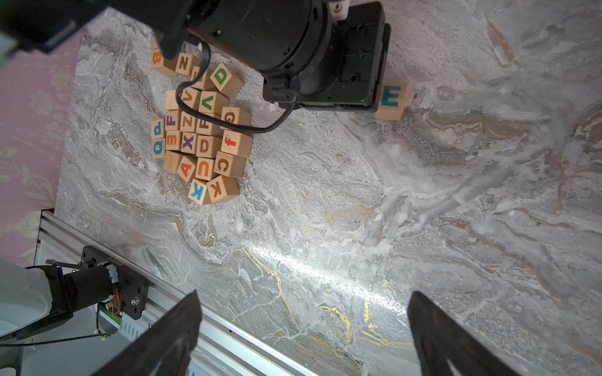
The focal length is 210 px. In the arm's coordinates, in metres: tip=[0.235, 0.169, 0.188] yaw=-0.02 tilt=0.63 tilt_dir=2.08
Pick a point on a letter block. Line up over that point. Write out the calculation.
Letter block: at (229, 82)
Where the gripper would land: (350, 238)
Offset right in the image: about -0.167 m
Offset up in the image: about 0.201 m
Image right, in the arm's axes = (cos(yaw), sin(yaw)) = (cos(-0.02), sin(-0.02)) = (1.000, -0.020)
Image up, in the arm's axes = (-sin(yaw), cos(yaw)) = (0.020, 1.000)
Move = offset right * image right + offset up * image up = -0.167 * (1.000, -0.020) + 0.201 * (0.020, 1.000) = (-0.163, 0.204) m
Goal = tip + move = (0.235, 0.169) + (-0.163, 0.204) = (0.072, 0.373) m
Distance to move = sqrt((-0.163)^2 + 0.204^2) = 0.261 m
Lined up before the move (within 0.02 m)? 0.261 >= 0.02, so no
